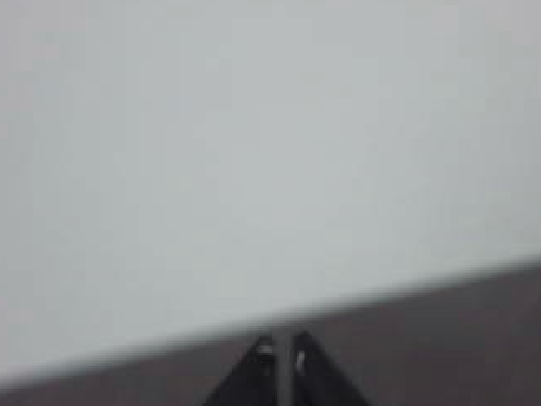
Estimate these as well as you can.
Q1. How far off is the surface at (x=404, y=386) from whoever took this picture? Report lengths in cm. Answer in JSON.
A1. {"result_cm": 62.5}

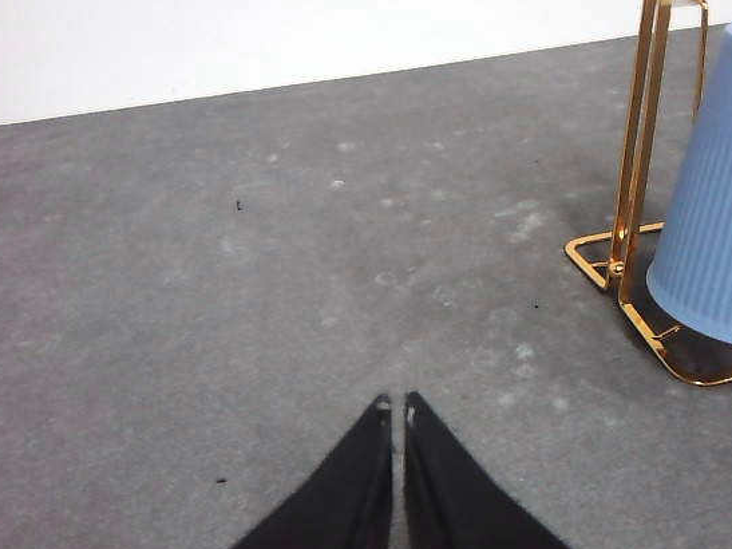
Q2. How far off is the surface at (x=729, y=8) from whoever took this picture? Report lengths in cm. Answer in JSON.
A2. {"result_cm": 71.8}

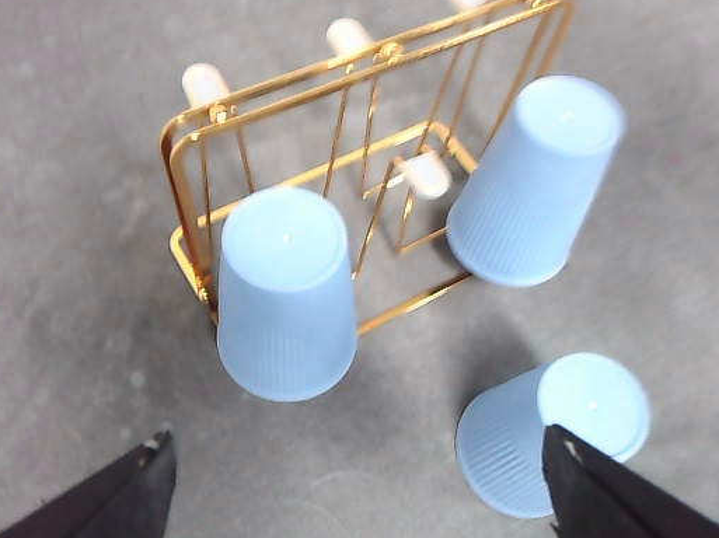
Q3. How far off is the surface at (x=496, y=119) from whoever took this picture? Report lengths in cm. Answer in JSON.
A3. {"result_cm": 52.5}

